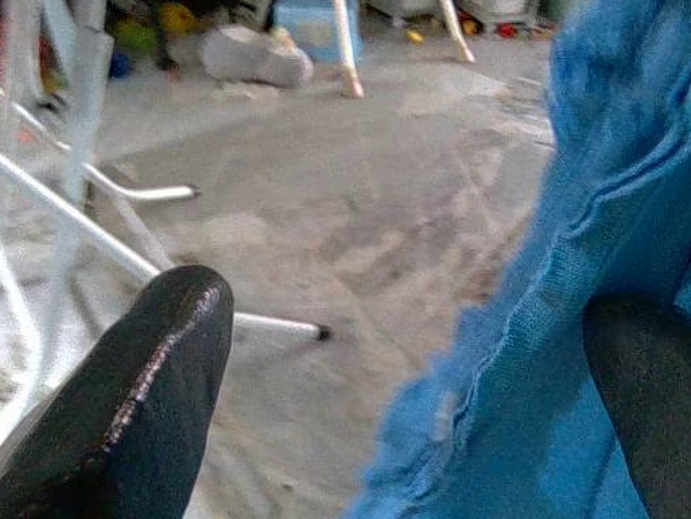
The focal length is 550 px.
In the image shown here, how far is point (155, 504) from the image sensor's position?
0.226ft

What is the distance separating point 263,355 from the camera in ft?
3.157

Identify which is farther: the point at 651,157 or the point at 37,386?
the point at 37,386

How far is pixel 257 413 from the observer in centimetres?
88.9

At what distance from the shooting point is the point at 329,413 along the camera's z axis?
0.887 m

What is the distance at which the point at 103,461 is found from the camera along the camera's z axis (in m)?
0.058

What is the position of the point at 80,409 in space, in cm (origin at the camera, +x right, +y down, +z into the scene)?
(-3.0, 1.7, 6.3)

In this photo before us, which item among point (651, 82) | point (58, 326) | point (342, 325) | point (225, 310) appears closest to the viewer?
point (651, 82)

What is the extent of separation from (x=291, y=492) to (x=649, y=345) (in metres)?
0.804

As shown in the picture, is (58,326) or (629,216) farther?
(58,326)

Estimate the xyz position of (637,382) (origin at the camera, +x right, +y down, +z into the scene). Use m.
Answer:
(0.045, 0.019, 0.081)

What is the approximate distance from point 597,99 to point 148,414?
0.248 ft

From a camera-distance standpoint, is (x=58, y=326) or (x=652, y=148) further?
(x=58, y=326)

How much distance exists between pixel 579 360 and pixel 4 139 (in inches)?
39.45

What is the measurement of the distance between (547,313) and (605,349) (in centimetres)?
1.1

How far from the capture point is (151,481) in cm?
6.8

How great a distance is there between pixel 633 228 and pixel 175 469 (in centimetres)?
7.7

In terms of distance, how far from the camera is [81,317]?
3.358ft

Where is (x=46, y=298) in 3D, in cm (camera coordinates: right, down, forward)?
(-40.0, 5.3, 75.4)

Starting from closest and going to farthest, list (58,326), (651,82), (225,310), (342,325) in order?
(651,82) → (225,310) → (58,326) → (342,325)

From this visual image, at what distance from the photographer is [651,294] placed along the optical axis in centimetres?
8.8

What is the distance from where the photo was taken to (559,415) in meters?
0.097

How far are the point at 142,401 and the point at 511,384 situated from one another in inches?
2.45
